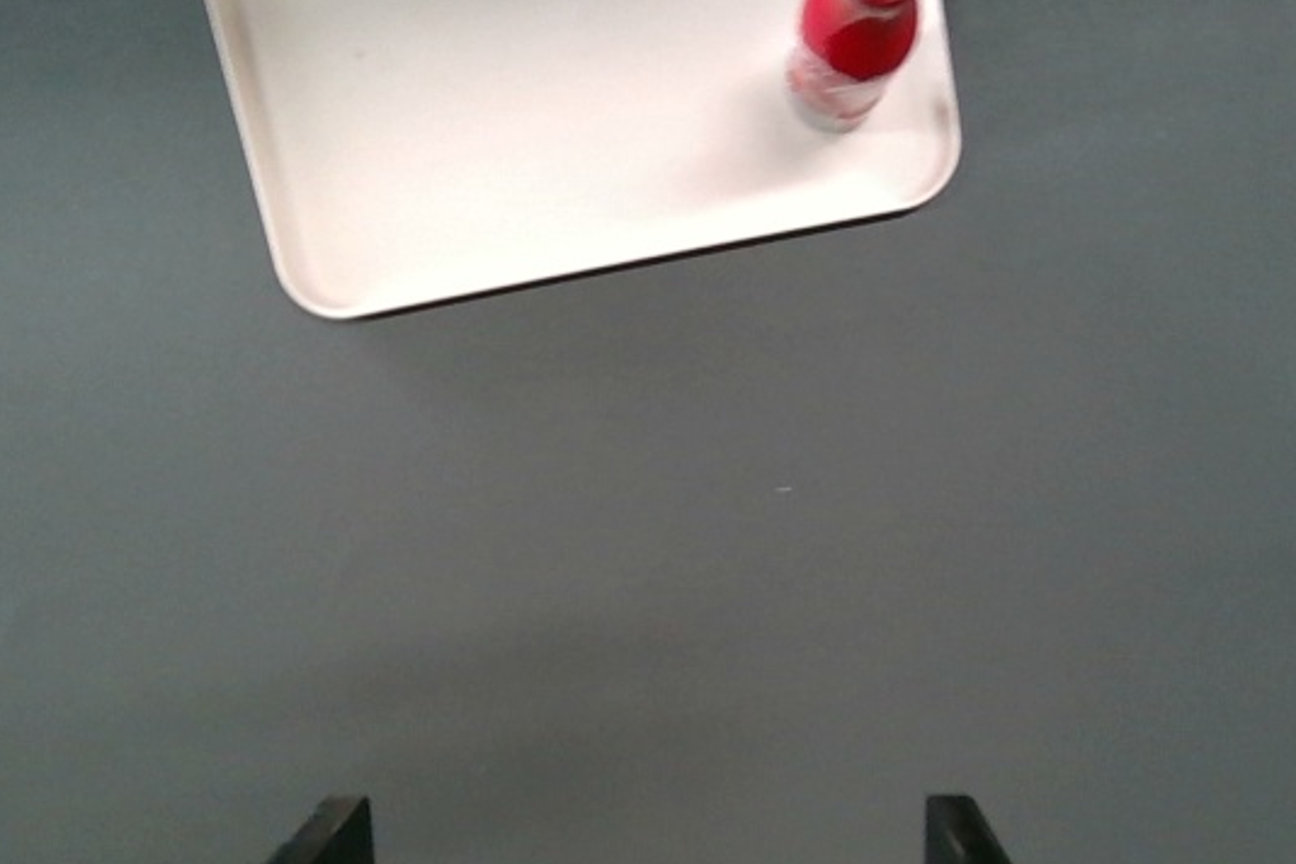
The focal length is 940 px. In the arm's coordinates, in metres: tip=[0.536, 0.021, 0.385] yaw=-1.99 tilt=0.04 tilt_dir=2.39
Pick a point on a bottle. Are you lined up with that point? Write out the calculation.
Bottle: at (862, 10)
Spot straight below the gripper: (694, 469)
Error right in the image ≈ 0.071 m
Error up in the image ≈ 0.198 m
Image right, in the arm's axes = (cos(yaw), sin(yaw)) = (cos(-1.99), sin(-1.99)) = (-0.407, -0.913)
Image up, in the arm's axes = (-sin(yaw), cos(yaw)) = (0.913, -0.407)
Move = error right * image right + error up * image up = 0.071 * (-0.407, -0.913) + 0.198 * (0.913, -0.407) = (0.152, -0.145) m
Target = tip + move = (0.536, 0.021) + (0.152, -0.145) = (0.688, -0.124) m
Length of the move = sqrt(0.152^2 + (-0.145)^2) = 0.210 m
Lined up (within 0.02 m)? 0.210 >= 0.02, so no
